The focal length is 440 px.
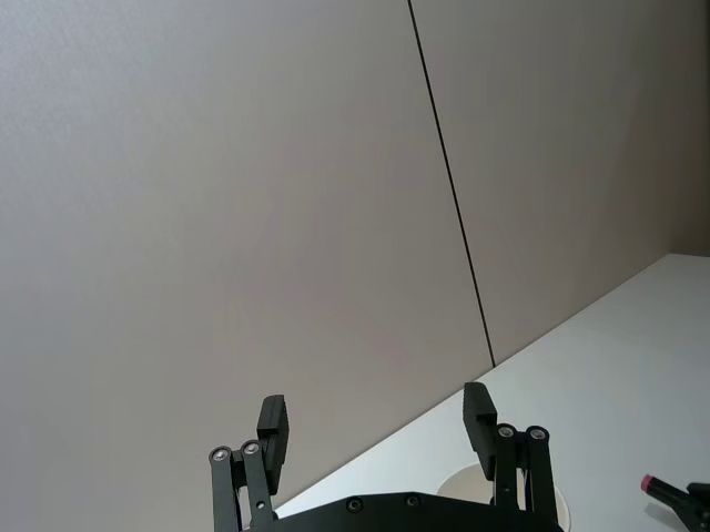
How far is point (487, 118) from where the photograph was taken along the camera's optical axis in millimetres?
550

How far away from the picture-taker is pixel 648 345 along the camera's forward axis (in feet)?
1.856

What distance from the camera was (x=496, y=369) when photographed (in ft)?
1.987

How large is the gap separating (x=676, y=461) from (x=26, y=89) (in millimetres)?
649

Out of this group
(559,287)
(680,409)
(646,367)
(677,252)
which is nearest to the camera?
(680,409)

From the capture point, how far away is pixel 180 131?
1.295 ft

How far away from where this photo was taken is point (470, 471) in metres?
0.318

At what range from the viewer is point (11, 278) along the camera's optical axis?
0.349 m

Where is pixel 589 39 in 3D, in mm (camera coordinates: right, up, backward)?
(327, 309, -608)

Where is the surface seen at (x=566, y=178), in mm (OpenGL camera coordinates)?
(302, 116, -628)

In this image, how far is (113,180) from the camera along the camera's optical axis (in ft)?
1.231

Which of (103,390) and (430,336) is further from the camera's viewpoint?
(430,336)

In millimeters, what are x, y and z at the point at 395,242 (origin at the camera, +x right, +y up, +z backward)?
(45, 20, -513)

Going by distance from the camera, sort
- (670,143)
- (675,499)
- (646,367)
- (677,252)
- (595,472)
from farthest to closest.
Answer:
(677,252) → (670,143) → (646,367) → (595,472) → (675,499)

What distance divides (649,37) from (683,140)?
0.194m

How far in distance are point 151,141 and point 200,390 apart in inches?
9.49

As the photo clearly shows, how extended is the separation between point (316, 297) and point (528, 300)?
0.328 m

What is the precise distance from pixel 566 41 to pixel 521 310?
0.376 meters

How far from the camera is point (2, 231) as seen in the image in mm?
343

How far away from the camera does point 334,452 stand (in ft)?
1.678

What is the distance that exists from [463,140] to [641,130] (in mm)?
359

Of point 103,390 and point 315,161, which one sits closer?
point 103,390
